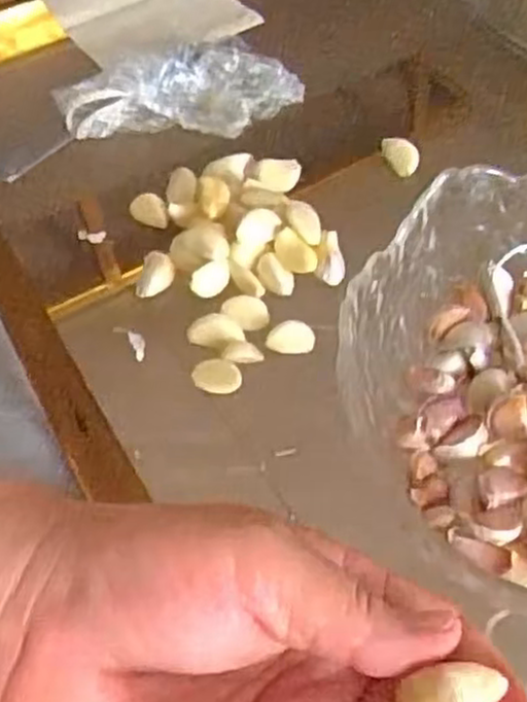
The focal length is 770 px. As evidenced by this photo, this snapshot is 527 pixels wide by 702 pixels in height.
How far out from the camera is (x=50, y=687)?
202mm

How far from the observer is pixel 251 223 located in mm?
407

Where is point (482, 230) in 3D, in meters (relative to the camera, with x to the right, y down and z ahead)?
(0.103, -0.057, 0.358)

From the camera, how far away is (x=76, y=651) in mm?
202

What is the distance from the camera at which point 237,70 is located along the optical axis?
501 millimetres

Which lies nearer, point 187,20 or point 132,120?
point 132,120

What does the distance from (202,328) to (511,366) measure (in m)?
0.147

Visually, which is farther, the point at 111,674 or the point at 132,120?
the point at 132,120

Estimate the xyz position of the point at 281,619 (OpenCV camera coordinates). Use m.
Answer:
(0.005, 0.068, 0.204)

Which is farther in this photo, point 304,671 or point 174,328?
point 174,328

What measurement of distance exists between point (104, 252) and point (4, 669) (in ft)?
2.333

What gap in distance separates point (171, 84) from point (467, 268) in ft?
0.802

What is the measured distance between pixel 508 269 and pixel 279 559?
0.735ft

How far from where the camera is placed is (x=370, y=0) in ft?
2.451

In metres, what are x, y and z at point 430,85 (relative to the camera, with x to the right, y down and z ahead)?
(0.192, -0.305, 0.859)

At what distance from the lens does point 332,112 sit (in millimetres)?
872

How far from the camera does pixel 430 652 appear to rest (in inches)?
7.95

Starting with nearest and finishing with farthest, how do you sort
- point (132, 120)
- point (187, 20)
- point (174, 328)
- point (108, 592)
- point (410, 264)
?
1. point (108, 592)
2. point (410, 264)
3. point (132, 120)
4. point (187, 20)
5. point (174, 328)

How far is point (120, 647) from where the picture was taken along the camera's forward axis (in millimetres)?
199

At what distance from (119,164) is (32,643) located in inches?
26.06

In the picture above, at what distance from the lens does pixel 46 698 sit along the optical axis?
20.2 cm

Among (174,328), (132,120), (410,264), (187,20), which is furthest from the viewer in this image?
(174,328)

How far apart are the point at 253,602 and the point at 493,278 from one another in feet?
0.680
